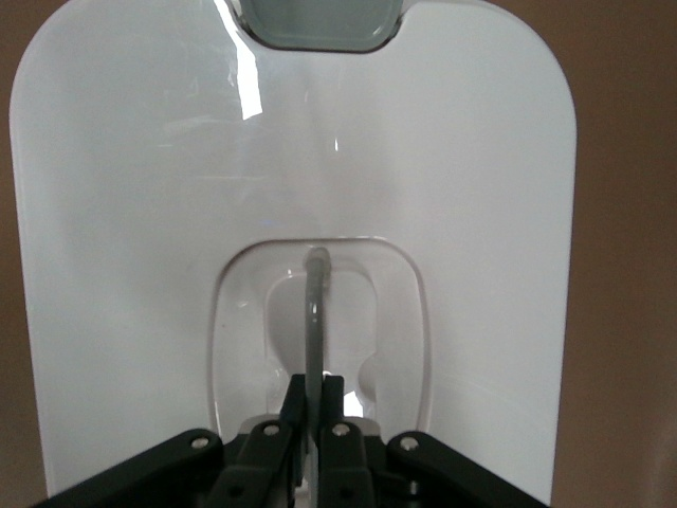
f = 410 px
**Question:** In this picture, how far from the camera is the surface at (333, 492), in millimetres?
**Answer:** about 86 millimetres

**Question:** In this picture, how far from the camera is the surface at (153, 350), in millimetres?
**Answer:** about 168 millimetres

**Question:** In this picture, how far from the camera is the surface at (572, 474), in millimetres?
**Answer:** about 469 millimetres

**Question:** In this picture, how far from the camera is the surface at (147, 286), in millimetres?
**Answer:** about 165 millimetres

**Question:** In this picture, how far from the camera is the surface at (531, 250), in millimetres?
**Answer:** about 180 millimetres

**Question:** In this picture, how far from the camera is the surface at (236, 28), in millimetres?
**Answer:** about 152 millimetres

